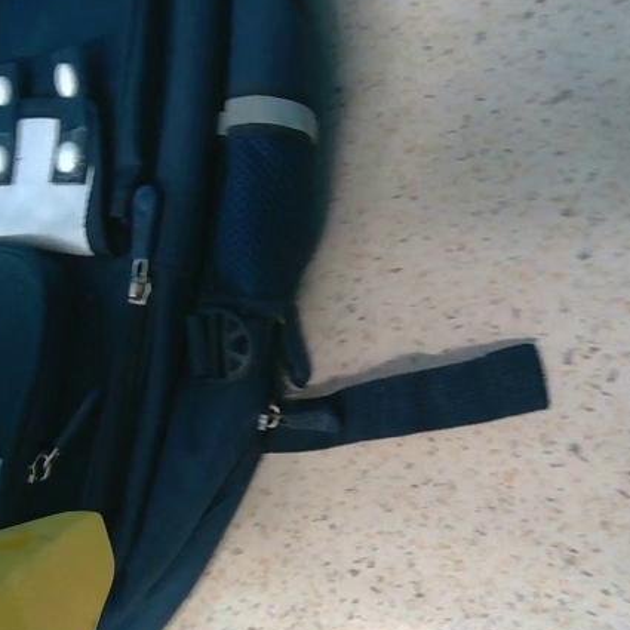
**Question:** left or right of the gripper, the loose strap?
**Answer:** Right.

